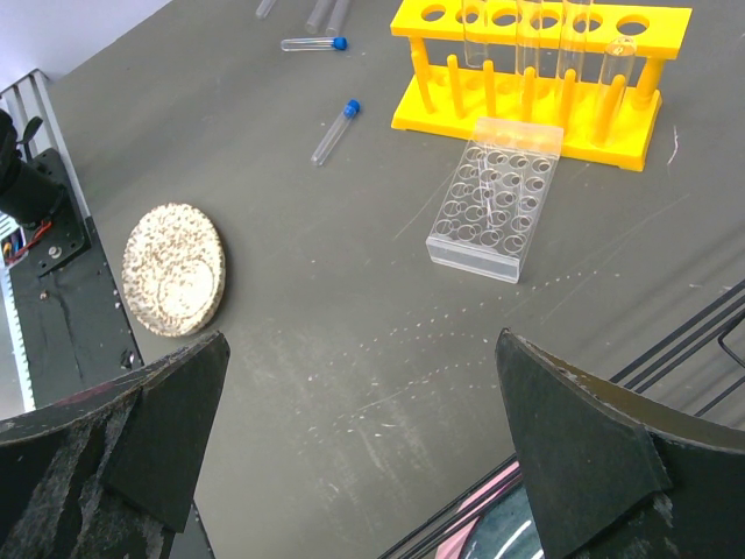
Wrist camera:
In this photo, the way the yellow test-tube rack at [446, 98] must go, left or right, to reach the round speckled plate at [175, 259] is left.
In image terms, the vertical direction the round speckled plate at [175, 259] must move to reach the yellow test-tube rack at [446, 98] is up.
